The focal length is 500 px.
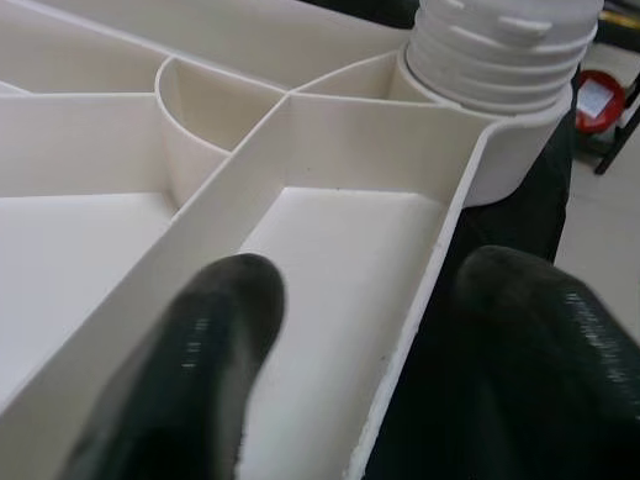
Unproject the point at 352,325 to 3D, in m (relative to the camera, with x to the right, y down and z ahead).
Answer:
(0.010, 0.026, 0.156)

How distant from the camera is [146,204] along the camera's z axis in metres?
0.187

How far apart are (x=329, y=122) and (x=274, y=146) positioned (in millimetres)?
43

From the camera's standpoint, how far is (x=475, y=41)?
17.6 centimetres

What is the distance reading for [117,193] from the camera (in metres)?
0.188

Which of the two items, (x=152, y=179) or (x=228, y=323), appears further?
(x=152, y=179)

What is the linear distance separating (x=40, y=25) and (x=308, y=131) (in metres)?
0.128

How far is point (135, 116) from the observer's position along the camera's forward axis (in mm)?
187

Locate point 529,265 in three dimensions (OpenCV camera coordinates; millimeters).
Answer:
(35, 4, 84)

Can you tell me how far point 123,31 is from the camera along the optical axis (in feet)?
0.738

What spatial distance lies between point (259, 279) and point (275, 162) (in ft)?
0.322

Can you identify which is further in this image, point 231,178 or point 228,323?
point 231,178

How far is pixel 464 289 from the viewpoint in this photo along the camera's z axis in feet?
0.321

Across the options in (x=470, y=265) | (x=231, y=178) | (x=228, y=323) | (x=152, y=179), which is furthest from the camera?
(x=152, y=179)

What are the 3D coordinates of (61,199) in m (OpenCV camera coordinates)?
(-0.101, -0.016, 0.198)

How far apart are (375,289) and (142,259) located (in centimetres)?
7.6

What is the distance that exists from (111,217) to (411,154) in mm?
113

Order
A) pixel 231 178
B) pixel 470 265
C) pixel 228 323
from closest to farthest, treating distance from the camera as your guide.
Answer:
1. pixel 228 323
2. pixel 470 265
3. pixel 231 178

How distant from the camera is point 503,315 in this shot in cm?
8.0

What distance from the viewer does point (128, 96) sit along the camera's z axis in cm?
18.4

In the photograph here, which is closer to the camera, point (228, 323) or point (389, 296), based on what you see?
point (228, 323)

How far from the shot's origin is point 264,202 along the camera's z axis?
0.176 metres

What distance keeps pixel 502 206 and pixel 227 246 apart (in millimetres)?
119
